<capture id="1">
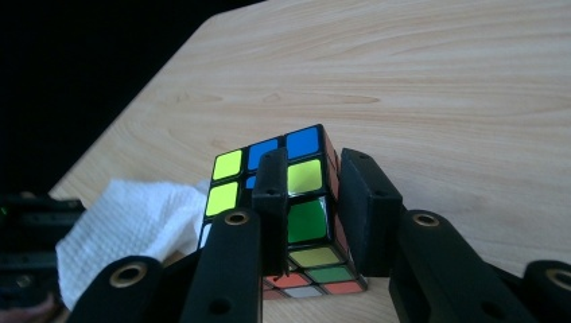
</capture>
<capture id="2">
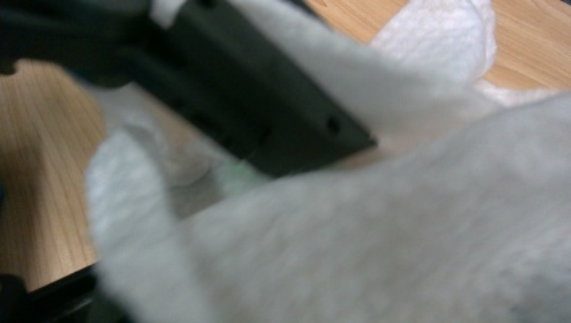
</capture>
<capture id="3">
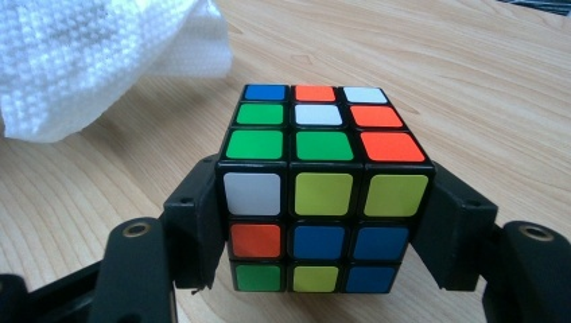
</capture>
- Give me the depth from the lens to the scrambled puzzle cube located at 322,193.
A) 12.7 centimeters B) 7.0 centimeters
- B
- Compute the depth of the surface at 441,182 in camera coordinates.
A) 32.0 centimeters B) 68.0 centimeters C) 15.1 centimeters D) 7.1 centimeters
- D
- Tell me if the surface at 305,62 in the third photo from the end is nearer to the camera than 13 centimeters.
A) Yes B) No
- B
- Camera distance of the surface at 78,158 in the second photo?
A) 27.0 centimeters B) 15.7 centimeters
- B
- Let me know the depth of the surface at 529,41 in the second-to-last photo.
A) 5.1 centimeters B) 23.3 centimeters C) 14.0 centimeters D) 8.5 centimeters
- B
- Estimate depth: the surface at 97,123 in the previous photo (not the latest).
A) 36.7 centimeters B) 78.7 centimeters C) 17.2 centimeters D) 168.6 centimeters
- C
